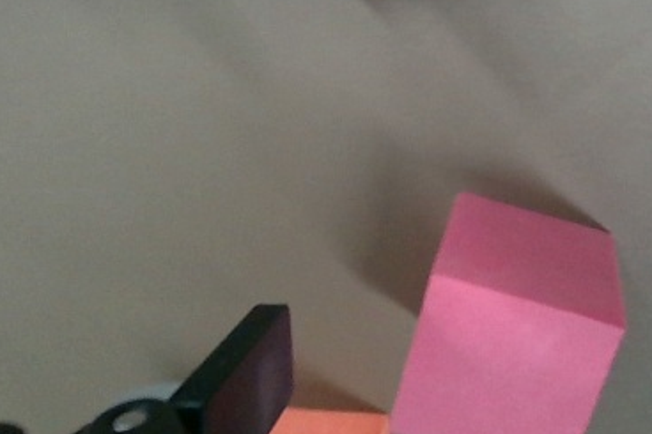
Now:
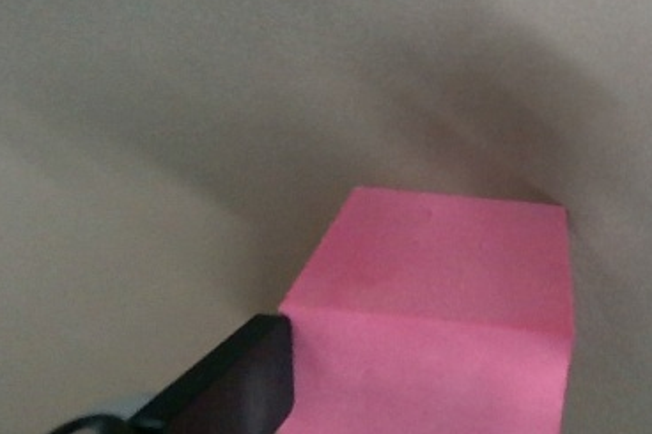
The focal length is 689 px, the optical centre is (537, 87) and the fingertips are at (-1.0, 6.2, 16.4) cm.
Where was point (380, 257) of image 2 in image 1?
[491, 249]
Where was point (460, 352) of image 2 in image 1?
[546, 327]
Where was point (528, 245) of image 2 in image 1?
[589, 260]
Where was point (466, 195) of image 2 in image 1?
[542, 213]
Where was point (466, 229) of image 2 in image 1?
[546, 238]
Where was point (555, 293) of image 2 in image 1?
[610, 294]
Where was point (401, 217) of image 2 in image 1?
[499, 221]
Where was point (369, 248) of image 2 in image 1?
[481, 244]
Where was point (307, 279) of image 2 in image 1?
[445, 257]
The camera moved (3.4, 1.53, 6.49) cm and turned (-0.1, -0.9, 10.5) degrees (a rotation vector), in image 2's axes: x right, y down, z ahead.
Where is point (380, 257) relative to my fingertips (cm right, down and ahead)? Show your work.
In image 1: (491, 249)
Lens distortion: small
With the camera's turn undone = (491, 249) rotated by (0.1, 0.9, -10.5) degrees = (532, 252)
Shift in x = 532 − 380 = 152 px
Pixels from centre = 532 − 537 = -5 px
Depth = (focal length × move right − pixels from centre × move ahead) / shift = (689 × 3.4 − (-5) × 6.49) / 152 = (2342.6 − (-32.45)) / 152 = 2375.05 / 152 = 15.6 cm
Right of the camera = (x − centre x) × depth / focal length = (380 − 537) × 15.6 / 689 = -3.6 cm
Down from the camera = (y − centre y) × depth / focal length = (257 − 87) × 15.6 / 689 = 3.8 cm
Offset = (right, down, depth) − fingertips = (-3.6, 3.8, 15.6) − (-1.0, 6.2, 16.4) = (-2.6, -2.4, -0.8) cm
Would closing now pinch that exact spot? no
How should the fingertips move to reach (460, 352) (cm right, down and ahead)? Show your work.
In image 1: (546, 327)
Lens distortion: small
With the camera's turn undone = (546, 327) rotated by (0.1, 0.9, -10.5) degrees = (600, 319)
Shift in x = 600 − 460 = 140 px
Pixels from centre = 600 − 537 = 63 px
Depth = (focal length × move right − pixels from centre × move ahead) / shift = (689 × 3.4 − 63 × 6.49) / 140 = (2342.6 − 408.87) / 140 = 1933.73 / 140 = 13.8 cm
Right of the camera = (x − centre x) × depth / focal length = (460 − 537) × 13.8 / 689 = -1.5 cm
Down from the camera = (y − centre y) × depth / focal length = (352 − 87) × 13.8 / 689 = 5.3 cm
Offset = (right, down, depth) − fingertips = (-1.5, 5.3, 13.8) − (-1.0, 6.2, 16.4) = (-0.5, -0.9, -2.6) cm
Would closing now pinch that exact spot? maybe
